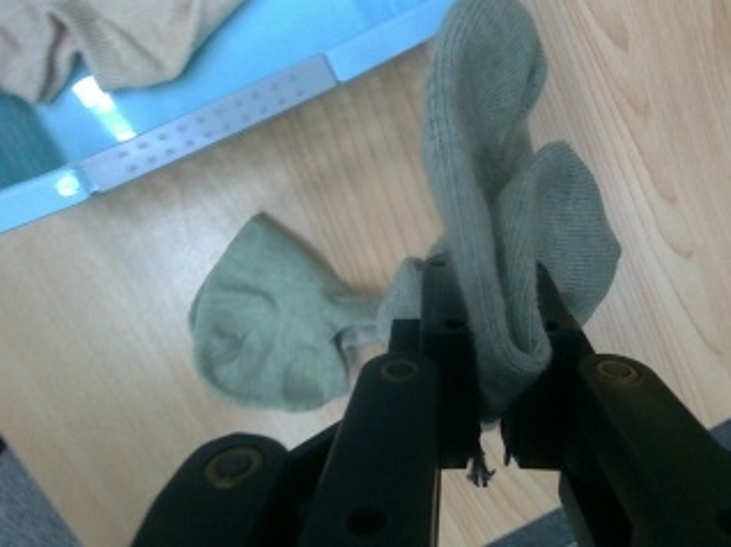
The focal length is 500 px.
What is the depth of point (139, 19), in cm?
20.4
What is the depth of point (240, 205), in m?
0.231
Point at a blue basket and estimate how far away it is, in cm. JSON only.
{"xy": [35, 157], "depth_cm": 21.0}
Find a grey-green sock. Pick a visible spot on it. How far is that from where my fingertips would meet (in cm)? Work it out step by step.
Where the fingertips would meet: at (468, 299), depth ~ 11.2 cm
Grey-green sock: at (276, 311), depth ~ 22.9 cm
Ahead = object depth - fingertip depth = 22.9 - 11.2 = 11.7 cm
Right of the fingertips ~ -7.8 cm
Down from the fingertips ~ 1.2 cm
Straight-line distance = sqrt(ahead**2 + right**2 + down**2) = sqrt(11.7**2 + (-7.8)**2 + 1.2**2) = 14.1 cm
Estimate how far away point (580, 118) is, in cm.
25.2
